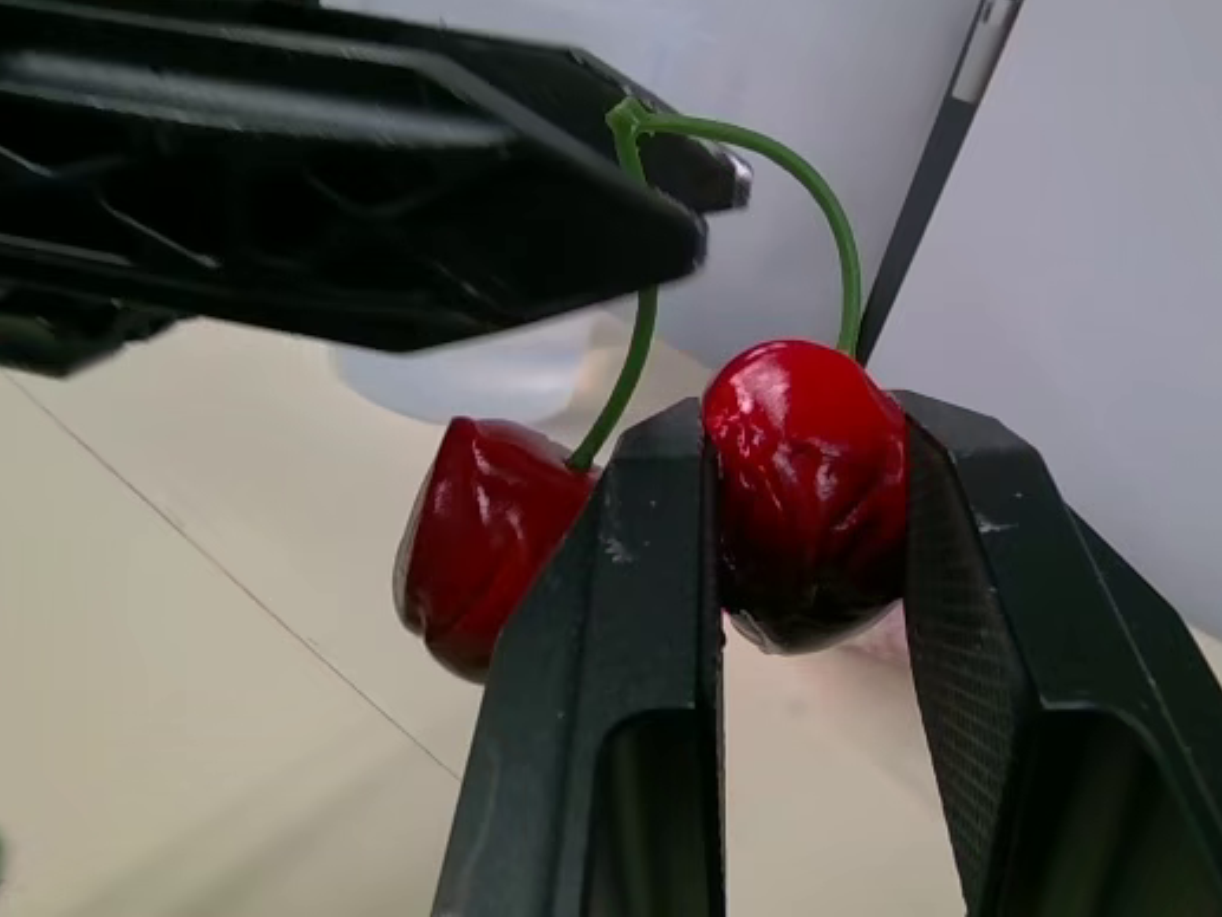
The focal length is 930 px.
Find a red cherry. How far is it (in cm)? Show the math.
Pixel: (807, 438)
Opposite edges: (796, 341), (828, 644)
Size in pixels = sqrt((828 - 796)**2 + (644 - 341)**2) = 305 px
True size ~ 2.9 cm
Depth = focal length * true size / size in pixels = 930 * 2.9 / 305 = 8.8 cm
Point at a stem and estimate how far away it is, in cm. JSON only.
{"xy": [625, 119], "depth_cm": 11.1}
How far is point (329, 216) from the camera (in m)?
0.08
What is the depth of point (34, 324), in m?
0.10
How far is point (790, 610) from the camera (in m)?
0.09
